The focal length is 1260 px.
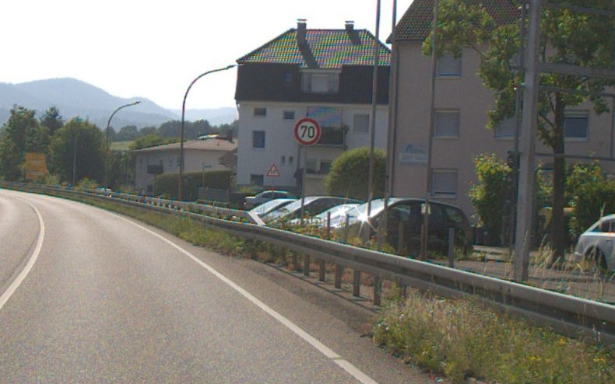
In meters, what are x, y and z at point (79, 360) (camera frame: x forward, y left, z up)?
(10.80, 1.98, -1.40)

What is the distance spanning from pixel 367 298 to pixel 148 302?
3.60m

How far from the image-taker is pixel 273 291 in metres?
18.4

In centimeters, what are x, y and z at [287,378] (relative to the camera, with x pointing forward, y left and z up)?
(1010, 16, -143)

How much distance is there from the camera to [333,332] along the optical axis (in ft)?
43.8

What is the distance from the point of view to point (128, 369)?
33.9 ft

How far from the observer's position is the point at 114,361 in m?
10.8

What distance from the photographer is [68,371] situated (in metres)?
10.1

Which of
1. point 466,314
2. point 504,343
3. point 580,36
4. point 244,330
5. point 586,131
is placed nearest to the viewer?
point 504,343

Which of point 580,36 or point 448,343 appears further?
point 580,36

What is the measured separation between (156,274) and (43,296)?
462 cm

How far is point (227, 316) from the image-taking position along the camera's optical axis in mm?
14998

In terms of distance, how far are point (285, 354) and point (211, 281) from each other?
8516 millimetres

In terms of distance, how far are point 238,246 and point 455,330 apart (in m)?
17.5

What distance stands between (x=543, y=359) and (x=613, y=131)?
49004 mm

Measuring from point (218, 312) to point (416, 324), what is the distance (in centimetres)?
411

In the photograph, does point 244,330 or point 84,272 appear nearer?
point 244,330

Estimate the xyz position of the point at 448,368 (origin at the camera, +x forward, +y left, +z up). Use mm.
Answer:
(10437, -1132, -1371)

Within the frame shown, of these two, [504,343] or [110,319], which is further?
[110,319]

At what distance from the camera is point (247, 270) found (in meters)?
22.7

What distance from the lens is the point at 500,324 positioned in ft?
34.0

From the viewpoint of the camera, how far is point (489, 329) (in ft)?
34.6

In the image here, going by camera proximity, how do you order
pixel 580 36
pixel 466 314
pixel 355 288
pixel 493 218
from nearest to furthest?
pixel 466 314
pixel 355 288
pixel 580 36
pixel 493 218
